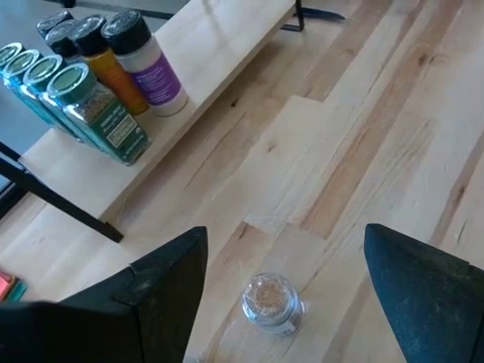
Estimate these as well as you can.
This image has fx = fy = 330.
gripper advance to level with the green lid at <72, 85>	8.1 inches
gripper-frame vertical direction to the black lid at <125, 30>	Up
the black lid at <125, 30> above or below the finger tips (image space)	Above
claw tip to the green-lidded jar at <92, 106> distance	10.7 inches
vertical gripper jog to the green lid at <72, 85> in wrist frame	Up 1.6 inches
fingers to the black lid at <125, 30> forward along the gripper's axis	9.8 inches
